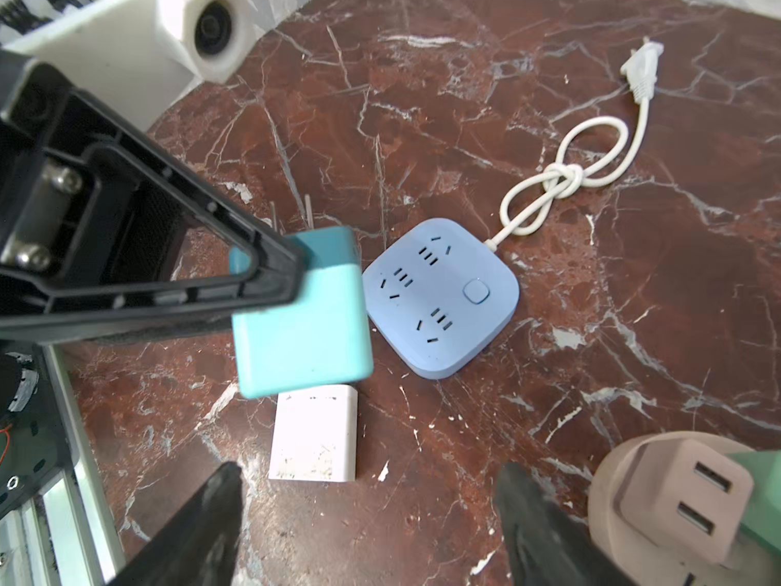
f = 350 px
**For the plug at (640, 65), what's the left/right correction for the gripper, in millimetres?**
It comes to 254 millimetres right.

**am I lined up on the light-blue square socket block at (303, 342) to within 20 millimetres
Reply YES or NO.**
NO.

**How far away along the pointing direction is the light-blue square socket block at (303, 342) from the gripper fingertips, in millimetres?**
Around 22 millimetres forward.

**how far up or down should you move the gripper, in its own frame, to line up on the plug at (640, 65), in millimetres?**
Offset is 108 millimetres up.

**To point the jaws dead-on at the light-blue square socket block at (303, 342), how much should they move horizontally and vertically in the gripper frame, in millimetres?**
Move 17 millimetres left and 26 millimetres up.

